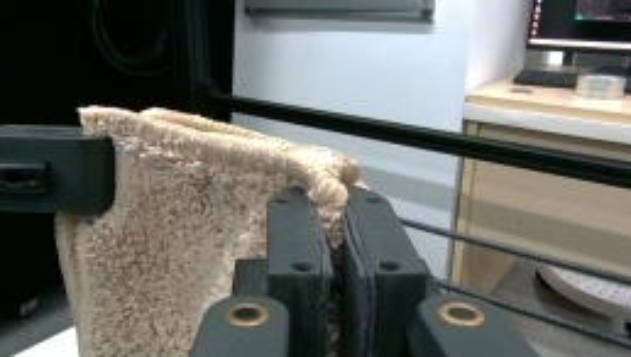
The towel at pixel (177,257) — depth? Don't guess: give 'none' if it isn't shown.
0.16 m

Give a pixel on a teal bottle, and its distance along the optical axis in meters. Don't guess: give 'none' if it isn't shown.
none

